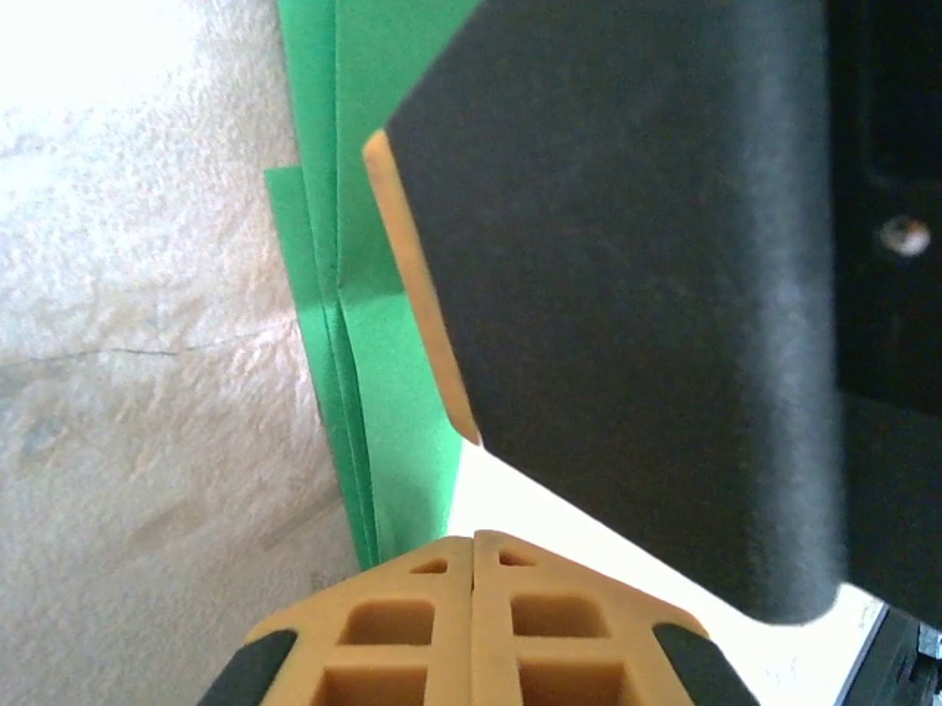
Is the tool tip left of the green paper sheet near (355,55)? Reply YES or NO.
NO

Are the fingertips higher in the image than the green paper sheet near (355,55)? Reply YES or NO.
NO

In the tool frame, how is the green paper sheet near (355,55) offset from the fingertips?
left: 0.7 inches, up: 2.9 inches and forward: 1.0 inches

